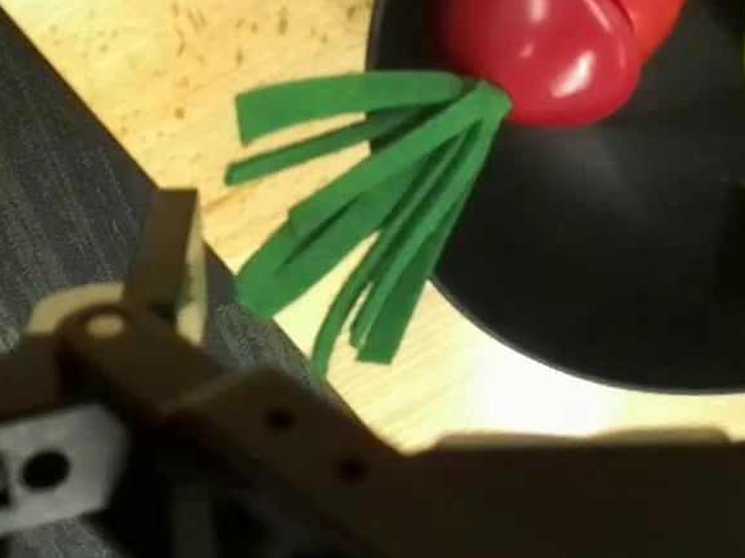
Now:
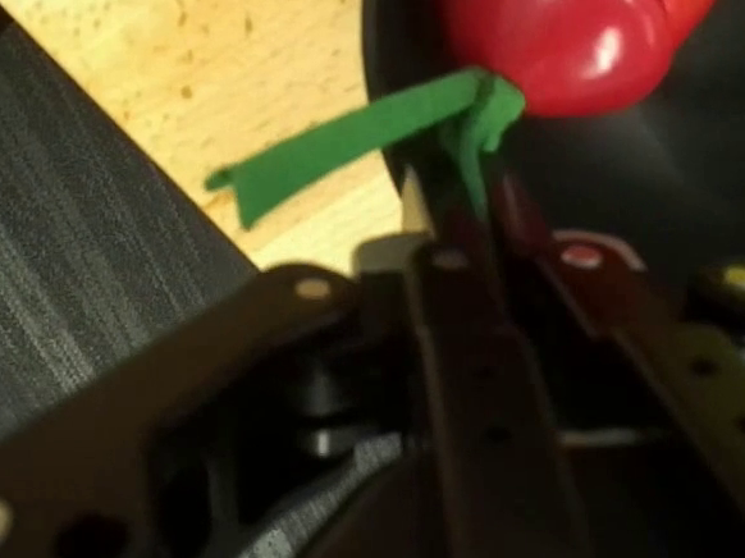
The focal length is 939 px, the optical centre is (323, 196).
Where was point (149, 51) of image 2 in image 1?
[149, 75]
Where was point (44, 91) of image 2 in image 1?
[5, 88]
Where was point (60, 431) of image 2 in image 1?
on the gripper
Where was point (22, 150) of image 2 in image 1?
out of view
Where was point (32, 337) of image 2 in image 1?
out of view
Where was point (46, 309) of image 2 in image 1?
out of view
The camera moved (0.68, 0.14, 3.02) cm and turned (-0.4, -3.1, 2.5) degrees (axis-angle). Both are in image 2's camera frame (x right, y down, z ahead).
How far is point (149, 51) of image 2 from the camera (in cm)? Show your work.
Same point in image 1: (149, 75)
Lens distortion: small
Corrected for the turn = (149, 75) rotated by (0.4, 3.1, -2.5) degrees = (196, 76)
Disparity in x = 196 - 149 = 47 px
Pixels from centre = 196 - 323 = -127 px
Depth = (focal length * move right - pixels from centre * move ahead) / disparity = (939 * 0.68 - (-127) * 3.02) / 47 = (638.52 - (-383.54)) / 47 = 1022.06 / 47 = 21.7 cm
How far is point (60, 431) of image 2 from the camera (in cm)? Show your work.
Same point in image 1: it moves with the camera, so can't triangulate
Depth ~ 9.3 cm
